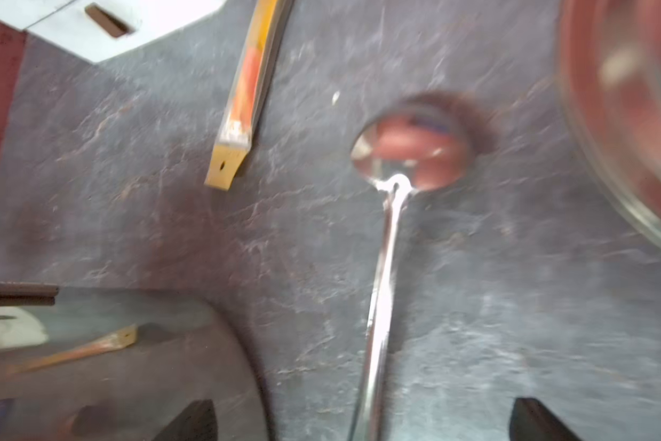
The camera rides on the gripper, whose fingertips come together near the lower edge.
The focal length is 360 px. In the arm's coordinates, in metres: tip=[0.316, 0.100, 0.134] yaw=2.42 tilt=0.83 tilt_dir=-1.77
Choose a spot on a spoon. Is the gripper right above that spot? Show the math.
Spoon: pixel (412, 153)
Going straight down, the gripper lands at: (467, 364)
Offset right in the image ≈ -0.018 m
Offset up in the image ≈ 0.111 m
Image right, in the arm's axes = (cos(yaw), sin(yaw)) = (cos(2.42), sin(2.42)) = (-0.751, 0.661)
Image up, in the arm's axes = (-sin(yaw), cos(yaw)) = (-0.661, -0.751)
Move = offset right × image right + offset up × image up = -0.018 × (-0.751, 0.661) + 0.111 × (-0.661, -0.751) = (-0.060, -0.095) m
New position = tip + move = (0.316, 0.100) + (-0.060, -0.095) = (0.256, 0.005) m
Distance to move = √((-0.060)² + (-0.095)²) = 0.112 m
Lined up (within 0.02 m)? 0.112 ≥ 0.02, so no
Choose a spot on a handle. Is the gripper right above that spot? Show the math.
Handle: pixel (7, 289)
Going straight down, the gripper lands at: (467, 364)
Offset right in the image ≈ -0.207 m
Offset up in the image ≈ 0.036 m
Image right, in the arm's axes = (cos(yaw), sin(yaw)) = (cos(2.42), sin(2.42)) = (-0.751, 0.661)
Image up, in the arm's axes = (-sin(yaw), cos(yaw)) = (-0.661, -0.751)
Move = offset right × image right + offset up × image up = -0.207 × (-0.751, 0.661) + 0.036 × (-0.661, -0.751) = (0.132, -0.164) m
New position = tip + move = (0.316, 0.100) + (0.132, -0.164) = (0.448, -0.064) m
Distance to move = √(0.132² + (-0.164)²) = 0.211 m
Lined up (within 0.02 m)? 0.211 ≥ 0.02, so no
